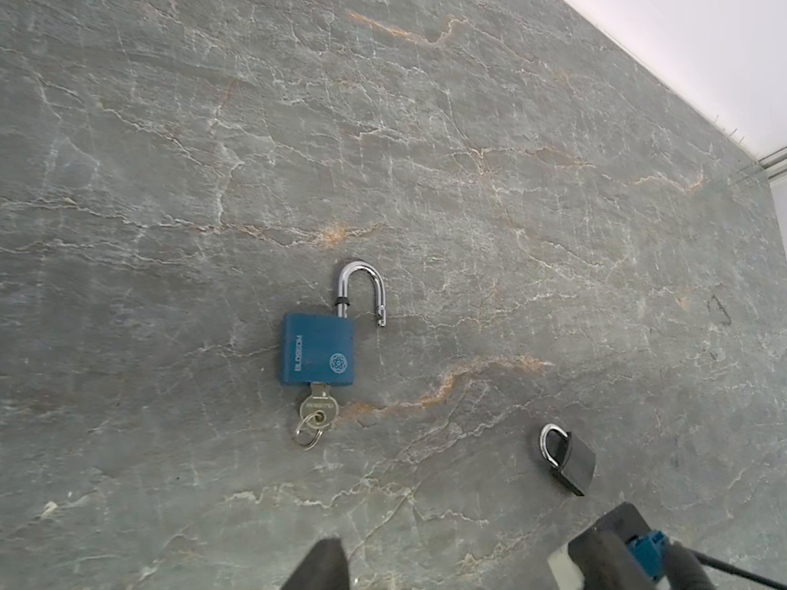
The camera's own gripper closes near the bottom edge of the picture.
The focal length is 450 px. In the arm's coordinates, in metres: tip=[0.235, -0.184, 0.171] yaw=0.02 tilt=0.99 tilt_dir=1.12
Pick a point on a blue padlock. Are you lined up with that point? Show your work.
Blue padlock: at (317, 337)
Where the gripper would land if it went straight down: (261, 529)
Gap right in the picture ≈ 0.012 m
Gap up in the picture ≈ 0.088 m
Picture right, in the arm's axes = (cos(yaw), sin(yaw)) = (cos(0.02), sin(0.02)) = (1.000, 0.020)
Picture up, in the arm's axes = (-sin(yaw), cos(yaw)) = (-0.020, 1.000)
Move = gap right × picture right + gap up × picture up = 0.012 × (1.000, 0.020) + 0.088 × (-0.020, 1.000) = (0.010, 0.088) m
Goal = tip + move = (0.235, -0.184) + (0.010, 0.088) = (0.245, -0.096) m
Length of the move = √(0.010² + 0.088²) = 0.089 m
Lined up (within 0.02 m)? 0.089 ≥ 0.02, so no
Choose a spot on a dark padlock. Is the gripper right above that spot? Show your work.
Dark padlock: at (564, 449)
Where the gripper would land if it went straight down: (261, 529)
Gap right in the picture ≈ 0.197 m
Gap up in the picture ≈ 0.043 m
Picture right, in the arm's axes = (cos(yaw), sin(yaw)) = (cos(0.02), sin(0.02)) = (1.000, 0.020)
Picture up, in the arm's axes = (-sin(yaw), cos(yaw)) = (-0.020, 1.000)
Move = gap right × picture right + gap up × picture up = 0.197 × (1.000, 0.020) + 0.043 × (-0.020, 1.000) = (0.196, 0.047) m
Goal = tip + move = (0.235, -0.184) + (0.196, 0.047) = (0.431, -0.137) m
Length of the move = √(0.196² + 0.047²) = 0.202 m
Lined up (within 0.02 m)? 0.202 ≥ 0.02, so no
